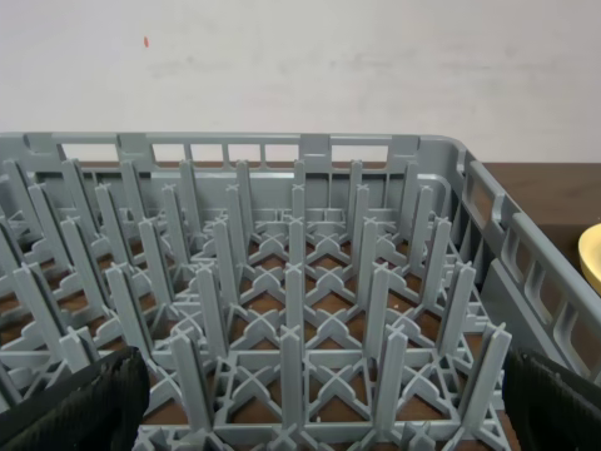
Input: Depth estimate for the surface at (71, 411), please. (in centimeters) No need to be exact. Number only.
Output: 7
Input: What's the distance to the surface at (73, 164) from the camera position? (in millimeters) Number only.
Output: 401
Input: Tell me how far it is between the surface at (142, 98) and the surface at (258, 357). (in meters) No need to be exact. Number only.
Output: 0.44
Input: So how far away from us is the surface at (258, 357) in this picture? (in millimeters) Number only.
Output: 286
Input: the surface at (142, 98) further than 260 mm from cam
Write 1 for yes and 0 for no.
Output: 1
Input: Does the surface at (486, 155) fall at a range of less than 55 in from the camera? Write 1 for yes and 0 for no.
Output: 1
